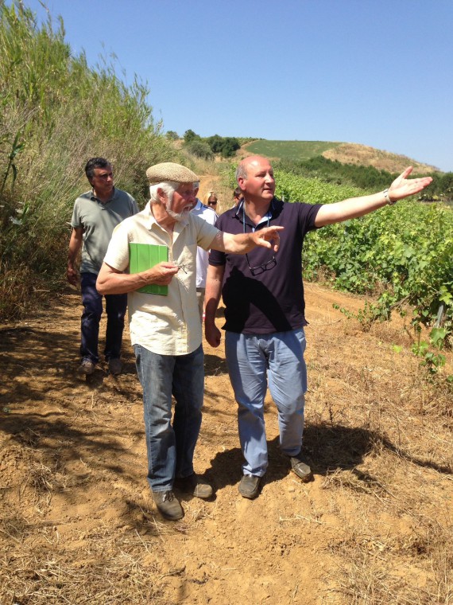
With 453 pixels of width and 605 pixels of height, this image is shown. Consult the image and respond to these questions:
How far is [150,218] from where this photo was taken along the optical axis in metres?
2.74

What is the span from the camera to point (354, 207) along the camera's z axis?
2.85 m

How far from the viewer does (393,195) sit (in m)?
2.72

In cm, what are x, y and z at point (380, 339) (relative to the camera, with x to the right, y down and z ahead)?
(198, 48, 670)

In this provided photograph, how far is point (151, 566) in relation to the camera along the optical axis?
8.68 ft

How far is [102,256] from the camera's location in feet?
14.2

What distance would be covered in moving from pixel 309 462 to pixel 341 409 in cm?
89

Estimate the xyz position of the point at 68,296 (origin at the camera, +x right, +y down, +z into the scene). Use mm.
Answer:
(-2114, -80, 6973)

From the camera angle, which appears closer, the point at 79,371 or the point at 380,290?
the point at 79,371

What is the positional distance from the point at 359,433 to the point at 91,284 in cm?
250

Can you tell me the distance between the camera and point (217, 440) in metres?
3.87

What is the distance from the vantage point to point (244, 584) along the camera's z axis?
2.64 m

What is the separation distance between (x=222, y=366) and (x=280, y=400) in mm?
2191

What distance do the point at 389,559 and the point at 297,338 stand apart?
4.21 ft

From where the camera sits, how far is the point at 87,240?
4.40 metres

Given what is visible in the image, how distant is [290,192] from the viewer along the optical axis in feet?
66.8

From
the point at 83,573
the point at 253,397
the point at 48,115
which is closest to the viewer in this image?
the point at 83,573

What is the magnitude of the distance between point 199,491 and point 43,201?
4875mm

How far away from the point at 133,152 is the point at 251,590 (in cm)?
1242

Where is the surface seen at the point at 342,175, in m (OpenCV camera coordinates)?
(11.37, -12.46, 51.16)

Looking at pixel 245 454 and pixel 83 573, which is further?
pixel 245 454

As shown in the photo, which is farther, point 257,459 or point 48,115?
point 48,115

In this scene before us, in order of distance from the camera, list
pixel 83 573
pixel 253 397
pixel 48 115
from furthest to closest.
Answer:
1. pixel 48 115
2. pixel 253 397
3. pixel 83 573
